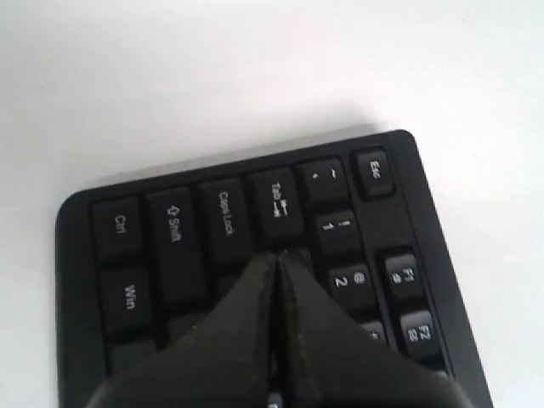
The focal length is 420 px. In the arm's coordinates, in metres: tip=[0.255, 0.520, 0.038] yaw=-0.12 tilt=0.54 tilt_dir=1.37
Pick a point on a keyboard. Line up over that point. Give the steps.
Keyboard: at (154, 250)
Where the gripper would land: (267, 293)
Gap right in the picture ~ -0.041 m
Gap up in the picture ~ 0.015 m
Picture right, in the arm's axes = (cos(yaw), sin(yaw)) = (cos(-0.12), sin(-0.12)) = (0.993, -0.120)
Picture up, in the arm's axes = (-sin(yaw), cos(yaw)) = (0.120, 0.993)
Move = gap right * picture right + gap up * picture up = -0.041 * (0.993, -0.120) + 0.015 * (0.120, 0.993) = (-0.039, 0.020) m
Target = tip + move = (0.255, 0.520) + (-0.039, 0.020) = (0.216, 0.540) m
Length of the move = sqrt((-0.039)**2 + 0.020**2) = 0.044 m
Lined up before moving (within 0.02 m)? 0.044 >= 0.02, so no
